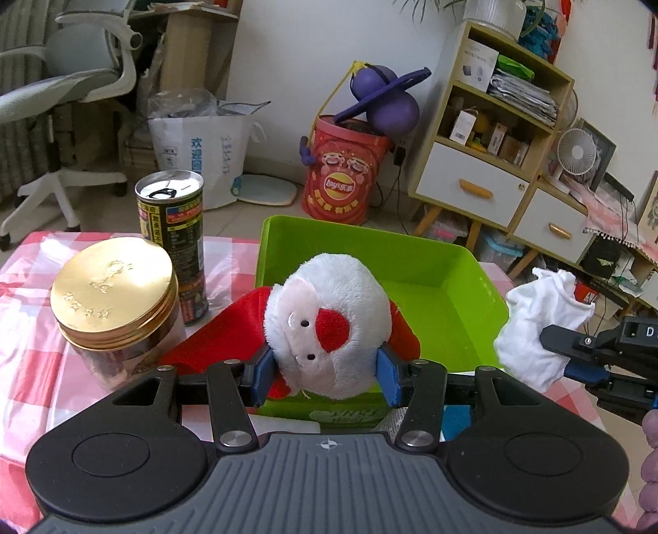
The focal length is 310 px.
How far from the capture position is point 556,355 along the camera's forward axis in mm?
155

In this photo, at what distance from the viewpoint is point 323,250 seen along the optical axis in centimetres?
33.1

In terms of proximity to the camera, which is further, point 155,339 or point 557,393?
point 557,393

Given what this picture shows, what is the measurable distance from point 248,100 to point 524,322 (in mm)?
1236

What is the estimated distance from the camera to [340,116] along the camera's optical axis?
0.831 metres

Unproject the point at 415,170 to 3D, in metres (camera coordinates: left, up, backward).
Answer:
(-0.272, 0.335, -0.898)

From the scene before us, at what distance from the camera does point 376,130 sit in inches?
34.72

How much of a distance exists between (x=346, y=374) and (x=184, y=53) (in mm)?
1213

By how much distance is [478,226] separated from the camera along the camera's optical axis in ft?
3.185

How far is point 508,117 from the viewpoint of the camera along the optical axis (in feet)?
2.761

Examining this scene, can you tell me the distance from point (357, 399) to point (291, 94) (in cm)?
116.1

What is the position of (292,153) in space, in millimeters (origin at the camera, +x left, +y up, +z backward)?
(146, 500, -1169)

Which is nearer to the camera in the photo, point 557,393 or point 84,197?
point 557,393

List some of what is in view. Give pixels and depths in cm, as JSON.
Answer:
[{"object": "Santa plush", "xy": [329, 316], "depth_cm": 12.2}, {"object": "green bin", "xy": [415, 255], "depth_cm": 35.2}, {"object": "gold-lidded jar", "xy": [117, 304], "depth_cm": 13.2}, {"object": "tall can", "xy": [173, 242], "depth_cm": 19.9}]

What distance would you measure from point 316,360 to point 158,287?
0.094m

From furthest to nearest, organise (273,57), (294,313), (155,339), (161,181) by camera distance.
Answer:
(273,57)
(161,181)
(155,339)
(294,313)

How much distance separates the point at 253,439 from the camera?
0.195 feet

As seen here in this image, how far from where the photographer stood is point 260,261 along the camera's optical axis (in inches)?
9.75
